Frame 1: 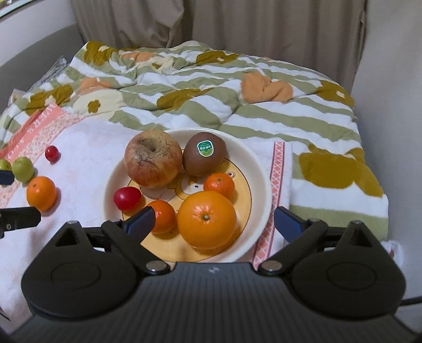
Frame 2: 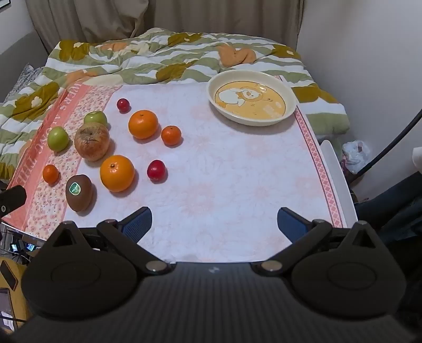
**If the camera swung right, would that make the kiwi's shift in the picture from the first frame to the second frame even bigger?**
Yes

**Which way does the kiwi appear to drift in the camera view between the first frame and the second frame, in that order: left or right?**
Left

